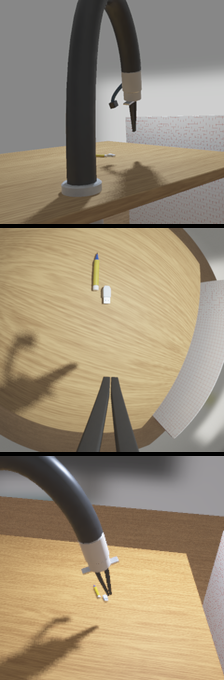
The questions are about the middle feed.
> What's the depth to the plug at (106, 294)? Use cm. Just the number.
17.0
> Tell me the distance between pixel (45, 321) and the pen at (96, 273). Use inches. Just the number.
5.0
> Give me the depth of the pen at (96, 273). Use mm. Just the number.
155
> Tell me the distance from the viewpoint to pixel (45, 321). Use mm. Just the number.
153
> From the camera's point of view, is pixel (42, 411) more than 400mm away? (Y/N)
N.
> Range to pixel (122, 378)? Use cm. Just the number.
22.6
